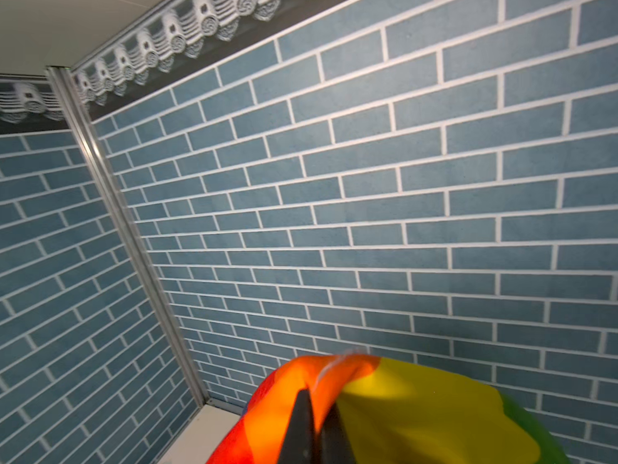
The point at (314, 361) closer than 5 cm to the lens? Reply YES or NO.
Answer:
NO
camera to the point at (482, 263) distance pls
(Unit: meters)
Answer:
Approximately 0.414 m
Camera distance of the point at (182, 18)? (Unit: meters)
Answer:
Approximately 0.485 m
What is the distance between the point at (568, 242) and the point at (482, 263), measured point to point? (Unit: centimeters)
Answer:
Approximately 10.0 cm
